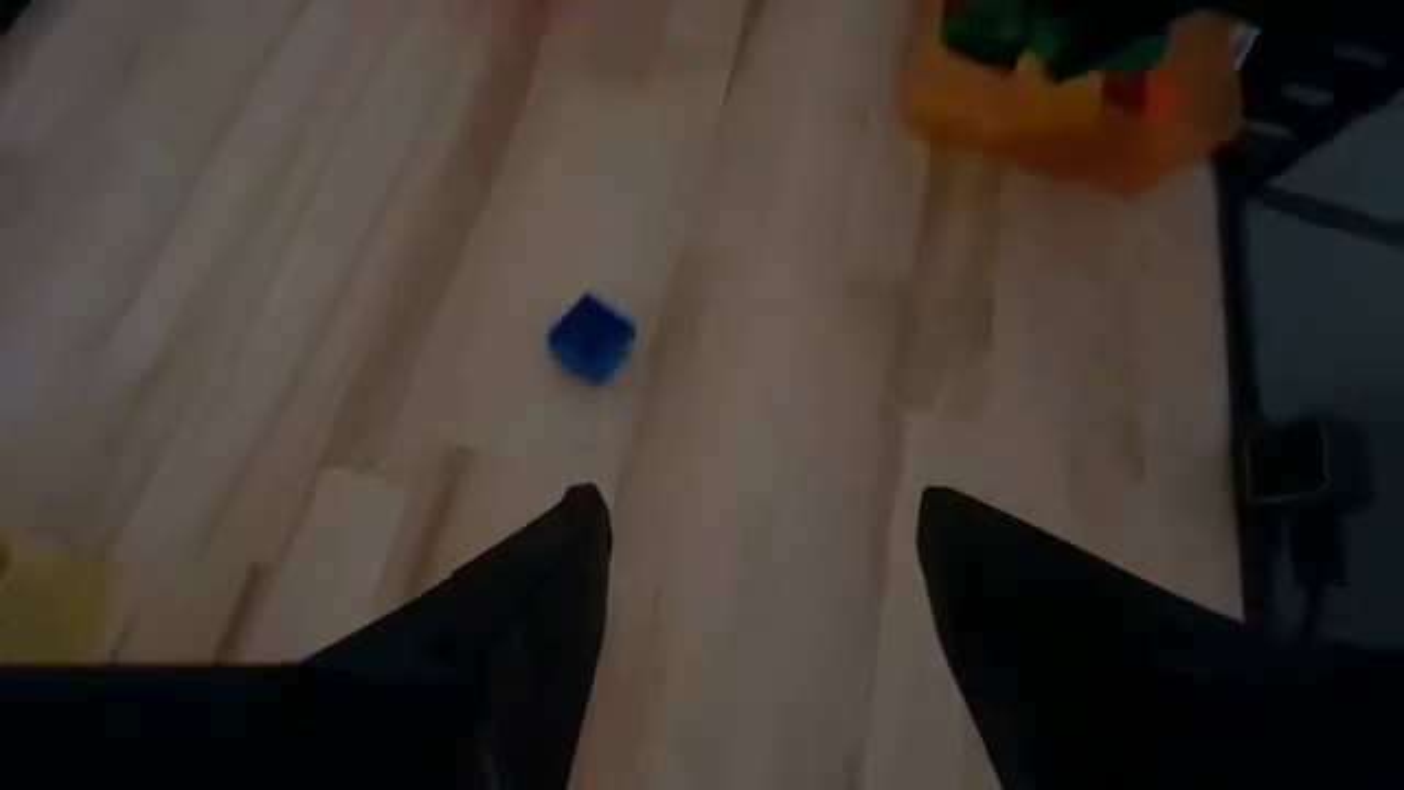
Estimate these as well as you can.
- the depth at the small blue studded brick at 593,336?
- Looks like 35.2 cm.
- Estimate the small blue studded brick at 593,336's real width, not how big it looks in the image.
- I'd put it at 3.8 cm.
